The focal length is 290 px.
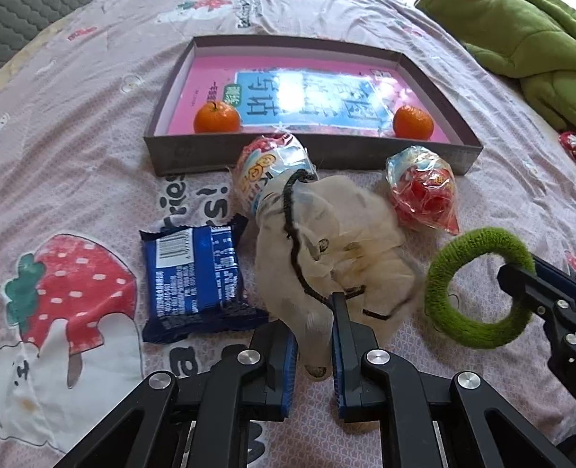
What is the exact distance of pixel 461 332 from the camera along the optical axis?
0.460 ft

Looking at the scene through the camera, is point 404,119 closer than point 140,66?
Yes

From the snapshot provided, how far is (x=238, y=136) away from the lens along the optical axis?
0.646 feet

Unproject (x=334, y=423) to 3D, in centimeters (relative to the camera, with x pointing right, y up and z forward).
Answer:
(2.2, -10.1, 13.0)

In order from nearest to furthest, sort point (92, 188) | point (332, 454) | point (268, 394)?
point (268, 394) < point (332, 454) < point (92, 188)

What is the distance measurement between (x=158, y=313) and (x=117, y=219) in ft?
0.296

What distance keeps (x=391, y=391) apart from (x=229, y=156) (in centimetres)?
19.1

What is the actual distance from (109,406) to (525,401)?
269 millimetres

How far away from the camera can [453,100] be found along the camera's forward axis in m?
0.349

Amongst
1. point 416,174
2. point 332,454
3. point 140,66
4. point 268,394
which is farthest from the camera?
point 140,66

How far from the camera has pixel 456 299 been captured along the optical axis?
0.174 meters

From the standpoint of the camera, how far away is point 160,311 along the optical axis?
13.1cm

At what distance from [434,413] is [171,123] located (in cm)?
27.6

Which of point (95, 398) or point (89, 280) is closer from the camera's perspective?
point (95, 398)

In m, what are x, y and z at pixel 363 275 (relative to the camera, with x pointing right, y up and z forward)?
(0.035, -0.020, 0.134)

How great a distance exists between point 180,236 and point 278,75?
0.805 ft

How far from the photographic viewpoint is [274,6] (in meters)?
0.469

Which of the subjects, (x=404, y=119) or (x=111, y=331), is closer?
(x=111, y=331)

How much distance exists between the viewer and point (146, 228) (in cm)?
18.1

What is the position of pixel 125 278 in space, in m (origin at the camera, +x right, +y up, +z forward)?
(-0.099, -0.028, 0.157)

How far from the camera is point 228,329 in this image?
0.150 metres

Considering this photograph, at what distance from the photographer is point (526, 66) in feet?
1.400

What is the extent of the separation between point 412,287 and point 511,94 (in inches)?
24.44
